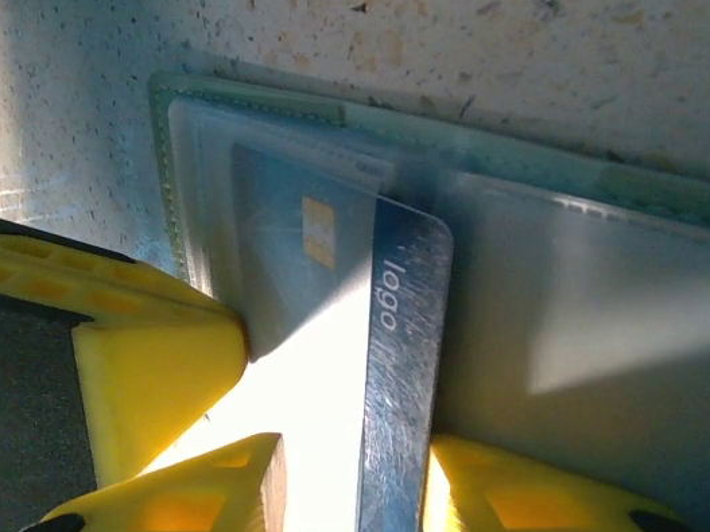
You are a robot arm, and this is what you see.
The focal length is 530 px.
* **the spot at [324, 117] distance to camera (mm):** 95
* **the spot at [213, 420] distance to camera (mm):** 166
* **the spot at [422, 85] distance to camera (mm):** 78
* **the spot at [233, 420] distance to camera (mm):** 152
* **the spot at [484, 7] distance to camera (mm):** 68
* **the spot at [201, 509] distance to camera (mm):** 71
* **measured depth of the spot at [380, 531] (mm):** 104
